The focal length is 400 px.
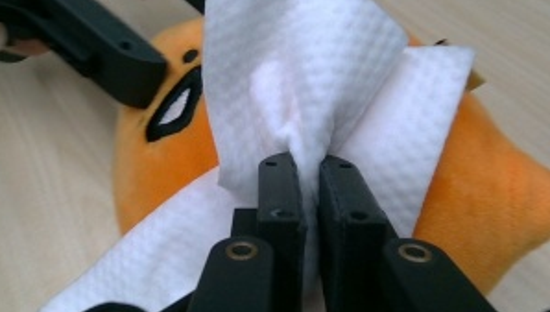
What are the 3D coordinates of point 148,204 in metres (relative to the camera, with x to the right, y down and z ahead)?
(-0.042, 0.016, 0.130)

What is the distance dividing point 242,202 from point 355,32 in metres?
0.056

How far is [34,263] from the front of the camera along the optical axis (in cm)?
18.3

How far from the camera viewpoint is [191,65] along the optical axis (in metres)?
0.144

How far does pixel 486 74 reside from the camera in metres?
0.230

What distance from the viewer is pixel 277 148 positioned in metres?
0.109

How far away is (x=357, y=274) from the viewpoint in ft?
0.245

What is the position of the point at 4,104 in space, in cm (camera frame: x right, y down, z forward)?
(-16.4, -3.1, 23.7)

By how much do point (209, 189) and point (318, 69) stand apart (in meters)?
0.046

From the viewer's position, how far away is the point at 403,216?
10.1 cm

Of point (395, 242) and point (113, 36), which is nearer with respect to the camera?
point (395, 242)

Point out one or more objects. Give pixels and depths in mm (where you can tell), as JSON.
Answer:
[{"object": "plush toy", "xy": [491, 204]}, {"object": "tissue", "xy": [307, 93], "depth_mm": 102}]

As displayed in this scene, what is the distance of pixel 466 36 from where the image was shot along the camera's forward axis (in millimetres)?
248

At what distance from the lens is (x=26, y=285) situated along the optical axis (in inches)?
6.98

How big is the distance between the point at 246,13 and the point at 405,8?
0.617 feet

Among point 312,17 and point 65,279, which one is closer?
point 312,17

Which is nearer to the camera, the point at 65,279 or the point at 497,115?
the point at 65,279
